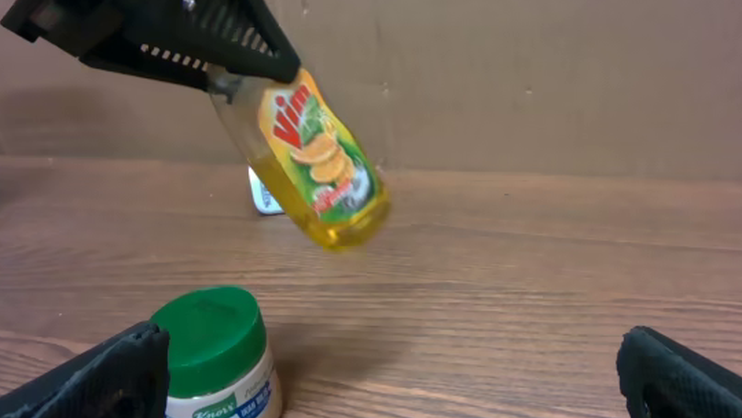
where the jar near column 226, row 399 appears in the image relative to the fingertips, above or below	below
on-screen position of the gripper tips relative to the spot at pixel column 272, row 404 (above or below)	above
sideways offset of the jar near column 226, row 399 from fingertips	0.100 meters to the left
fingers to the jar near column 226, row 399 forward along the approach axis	0.099 meters
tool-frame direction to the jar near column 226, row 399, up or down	down
